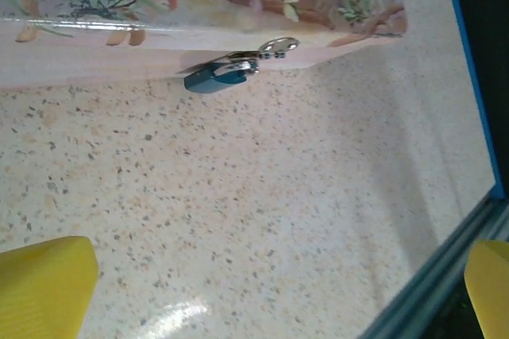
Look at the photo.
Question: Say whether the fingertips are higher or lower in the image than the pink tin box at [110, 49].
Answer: lower

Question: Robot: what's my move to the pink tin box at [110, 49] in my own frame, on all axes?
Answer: left: 0.057 metres; up: 0.038 metres; forward: 0.053 metres

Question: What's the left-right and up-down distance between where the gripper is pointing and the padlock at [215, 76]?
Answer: left: 0.033 metres; up: 0.007 metres

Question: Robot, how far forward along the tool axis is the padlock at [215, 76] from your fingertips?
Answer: 0.111 metres

